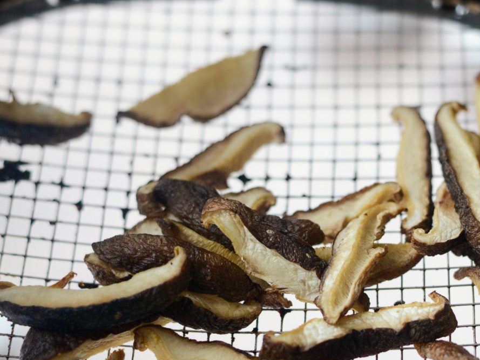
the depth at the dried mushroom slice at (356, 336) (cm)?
Around 31.4 cm.
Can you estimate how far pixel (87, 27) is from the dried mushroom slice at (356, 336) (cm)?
Roughly 14.9 cm.
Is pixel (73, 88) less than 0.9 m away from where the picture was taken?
yes
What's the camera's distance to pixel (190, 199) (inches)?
That's 13.3 in.
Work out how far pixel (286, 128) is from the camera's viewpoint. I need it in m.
The camera is 0.378 m from pixel (286, 128).
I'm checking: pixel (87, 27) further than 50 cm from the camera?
no
